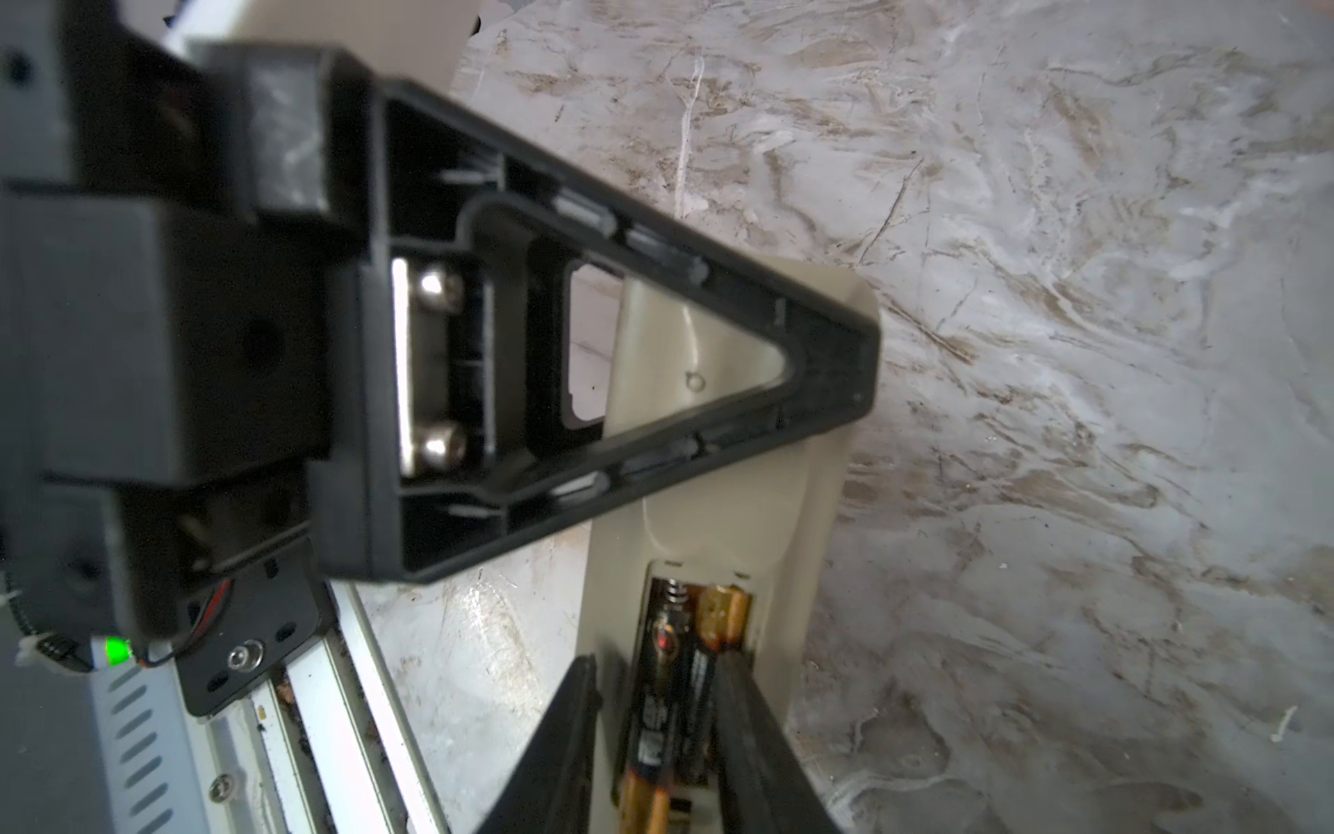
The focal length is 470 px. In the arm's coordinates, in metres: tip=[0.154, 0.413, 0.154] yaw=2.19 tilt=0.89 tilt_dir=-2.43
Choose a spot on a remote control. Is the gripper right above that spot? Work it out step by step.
Remote control: at (728, 520)
Spot straight below the gripper: (650, 680)
Offset right in the image: about 0.016 m
Offset up in the image: about 0.026 m
Image right, in the arm's axes = (cos(yaw), sin(yaw)) = (cos(2.19), sin(2.19)) = (-0.580, 0.814)
Image up, in the arm's axes = (-sin(yaw), cos(yaw)) = (-0.814, -0.580)
Move = offset right * image right + offset up * image up = 0.016 * (-0.580, 0.814) + 0.026 * (-0.814, -0.580) = (-0.030, -0.002) m
New position = tip + move = (0.154, 0.413) + (-0.030, -0.002) = (0.124, 0.411) m
Length of the move = sqrt((-0.030)^2 + (-0.002)^2) = 0.030 m
Lined up (within 0.02 m)? 0.030 >= 0.02, so no
